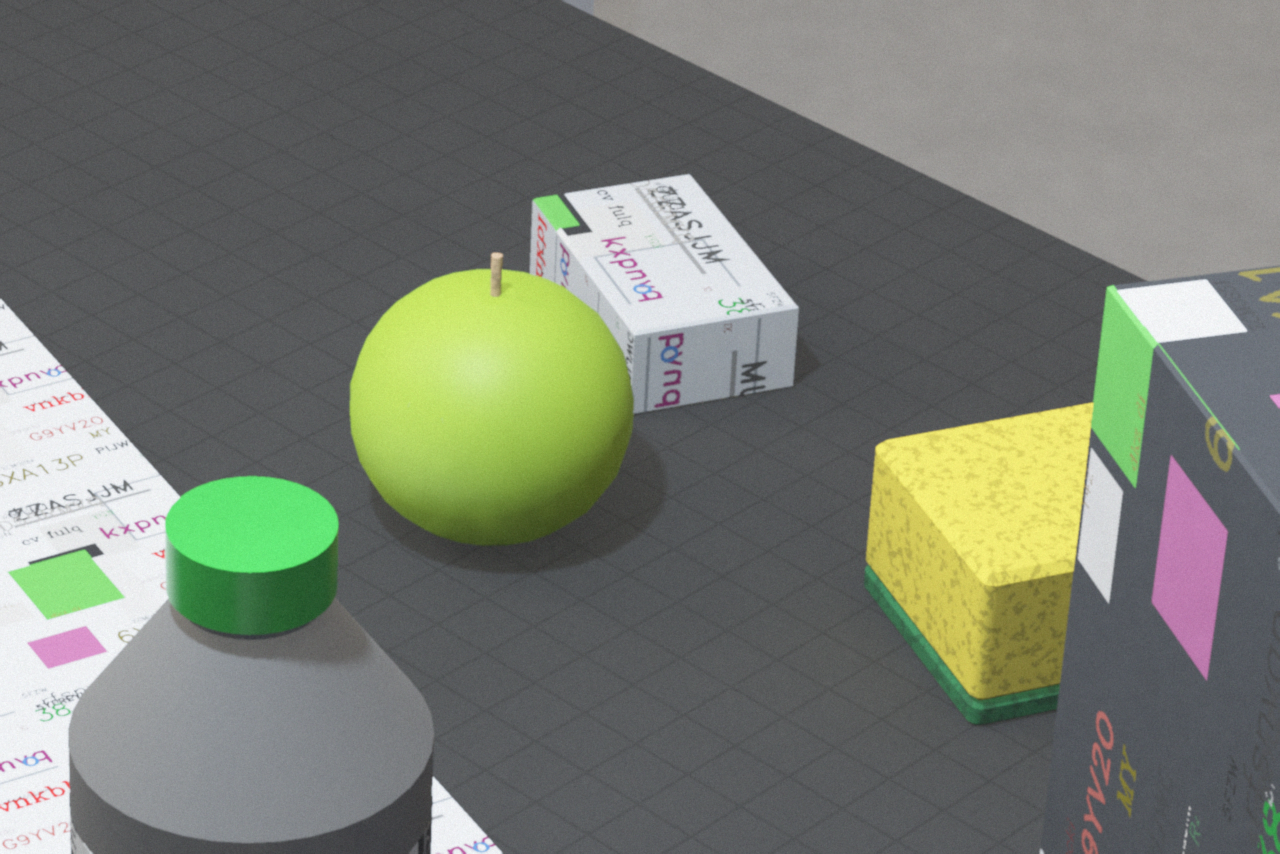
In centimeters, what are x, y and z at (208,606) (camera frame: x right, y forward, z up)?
(-7.4, 77.2, -3.1)

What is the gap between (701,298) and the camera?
1091 mm

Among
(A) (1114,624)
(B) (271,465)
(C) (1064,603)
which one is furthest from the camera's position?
(B) (271,465)

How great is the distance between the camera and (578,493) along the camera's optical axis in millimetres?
1017

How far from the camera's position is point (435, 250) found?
45.37 inches

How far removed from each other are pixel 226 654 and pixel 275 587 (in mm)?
17

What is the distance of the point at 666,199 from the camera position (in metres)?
1.132

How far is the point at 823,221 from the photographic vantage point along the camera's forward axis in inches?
46.24

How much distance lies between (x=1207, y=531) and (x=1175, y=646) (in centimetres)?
2.9

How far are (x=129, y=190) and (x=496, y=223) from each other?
0.096 meters

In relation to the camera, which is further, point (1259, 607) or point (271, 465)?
point (271, 465)

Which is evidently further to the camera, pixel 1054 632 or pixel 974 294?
pixel 974 294

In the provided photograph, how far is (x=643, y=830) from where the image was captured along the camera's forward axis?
3.118 feet

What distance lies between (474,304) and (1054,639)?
0.151 metres

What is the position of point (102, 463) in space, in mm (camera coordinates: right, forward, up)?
(-127, 1060, -9)

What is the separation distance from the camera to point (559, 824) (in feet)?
3.120

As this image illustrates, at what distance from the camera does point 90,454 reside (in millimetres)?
1063

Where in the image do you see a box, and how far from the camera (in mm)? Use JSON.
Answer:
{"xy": [670, 289], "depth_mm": 1094}
